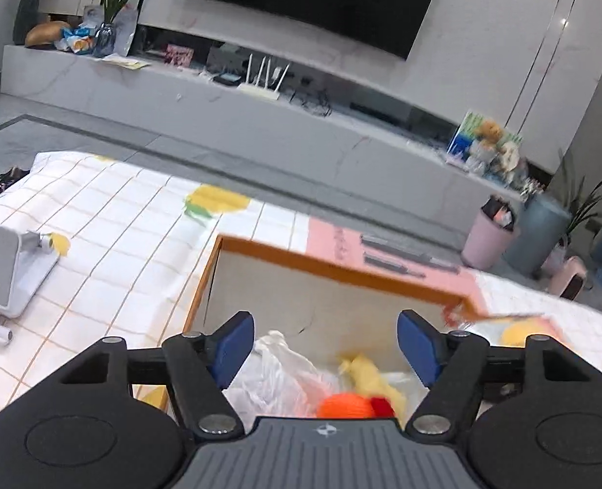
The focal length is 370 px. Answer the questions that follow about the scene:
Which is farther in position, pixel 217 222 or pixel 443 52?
pixel 443 52

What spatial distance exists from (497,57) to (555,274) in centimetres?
112.8

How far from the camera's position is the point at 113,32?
55.07 inches

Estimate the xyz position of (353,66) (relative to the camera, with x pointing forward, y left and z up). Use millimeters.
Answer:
(1569, -241, 838)

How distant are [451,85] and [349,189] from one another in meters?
0.748

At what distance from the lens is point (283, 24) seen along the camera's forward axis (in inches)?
58.00

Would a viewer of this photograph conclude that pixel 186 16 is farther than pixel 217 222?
Yes

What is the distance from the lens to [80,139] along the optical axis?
1295 millimetres

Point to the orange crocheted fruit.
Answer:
[349,406]

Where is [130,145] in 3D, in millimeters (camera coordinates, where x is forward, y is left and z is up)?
(1382, 727, 407)

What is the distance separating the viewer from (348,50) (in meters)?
1.526

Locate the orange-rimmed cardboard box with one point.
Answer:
(323, 266)

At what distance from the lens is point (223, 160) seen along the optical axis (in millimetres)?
1533

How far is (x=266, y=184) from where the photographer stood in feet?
4.837

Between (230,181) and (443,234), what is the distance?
1.001 meters

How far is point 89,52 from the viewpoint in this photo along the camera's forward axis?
1.395 metres

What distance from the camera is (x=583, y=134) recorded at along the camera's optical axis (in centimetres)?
159.7

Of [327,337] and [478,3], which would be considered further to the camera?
[478,3]

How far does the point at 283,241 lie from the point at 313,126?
1.161 meters
